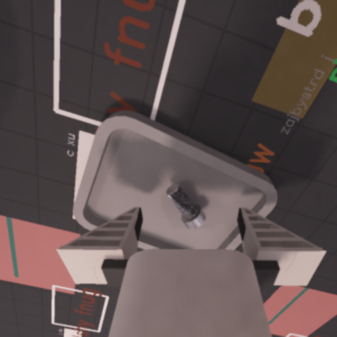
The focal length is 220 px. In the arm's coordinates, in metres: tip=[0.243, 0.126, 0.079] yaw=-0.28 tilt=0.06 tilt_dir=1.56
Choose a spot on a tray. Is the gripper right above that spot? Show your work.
Tray: pixel (158, 169)
Going straight down, the gripper lands at: (189, 207)
Offset right in the image ≈ -0.024 m
Offset up in the image ≈ 0.027 m
Image right, in the arm's axes = (cos(yaw), sin(yaw)) = (cos(-0.28), sin(-0.28)) = (0.961, -0.276)
Image up, in the arm's axes = (-sin(yaw), cos(yaw)) = (0.276, 0.961)
Move = offset right * image right + offset up * image up = -0.024 * (0.961, -0.276) + 0.027 * (0.276, 0.961) = (-0.016, 0.033) m
Goal = tip + move = (0.243, 0.126) + (-0.016, 0.033) = (0.227, 0.159) m
Distance to move = sqrt((-0.016)^2 + 0.033^2) = 0.037 m
Lined up (within 0.02 m)? 0.037 >= 0.02, so no
